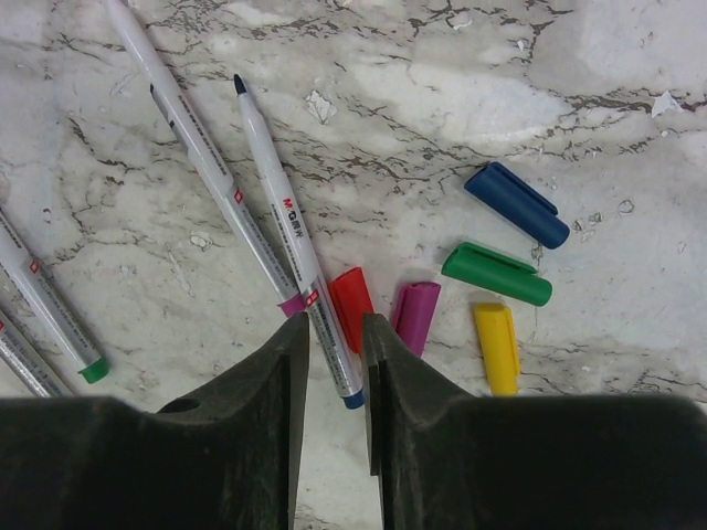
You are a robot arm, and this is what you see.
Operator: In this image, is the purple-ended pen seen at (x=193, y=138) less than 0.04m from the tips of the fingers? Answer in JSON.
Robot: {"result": false}
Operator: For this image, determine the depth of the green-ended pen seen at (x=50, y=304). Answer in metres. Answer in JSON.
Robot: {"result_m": 0.171}
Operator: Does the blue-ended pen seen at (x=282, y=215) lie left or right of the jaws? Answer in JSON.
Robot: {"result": "left"}
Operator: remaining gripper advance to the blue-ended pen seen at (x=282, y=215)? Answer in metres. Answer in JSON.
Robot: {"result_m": 0.034}
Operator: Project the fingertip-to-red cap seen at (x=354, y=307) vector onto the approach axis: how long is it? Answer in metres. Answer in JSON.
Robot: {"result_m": 0.014}
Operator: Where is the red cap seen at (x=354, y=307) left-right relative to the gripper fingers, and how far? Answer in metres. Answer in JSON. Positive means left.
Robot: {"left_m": -0.006}
